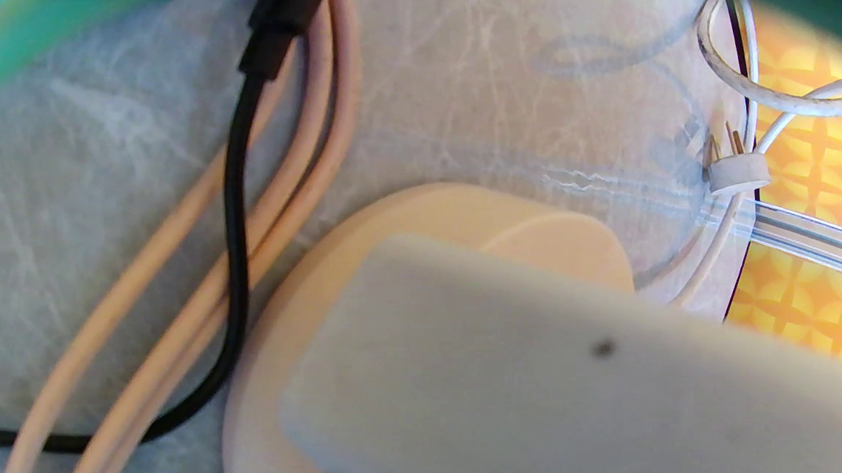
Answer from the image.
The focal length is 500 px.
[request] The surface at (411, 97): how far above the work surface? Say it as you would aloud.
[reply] zero centimetres
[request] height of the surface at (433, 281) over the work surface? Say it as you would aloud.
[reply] three centimetres
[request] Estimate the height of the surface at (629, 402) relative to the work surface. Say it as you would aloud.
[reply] six centimetres
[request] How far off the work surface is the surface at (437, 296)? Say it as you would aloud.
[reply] three centimetres
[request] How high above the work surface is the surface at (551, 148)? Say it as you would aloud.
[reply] zero centimetres
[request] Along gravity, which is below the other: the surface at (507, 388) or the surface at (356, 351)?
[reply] the surface at (356, 351)
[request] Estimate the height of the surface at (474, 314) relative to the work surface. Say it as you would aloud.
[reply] four centimetres
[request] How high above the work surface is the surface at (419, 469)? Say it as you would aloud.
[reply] four centimetres
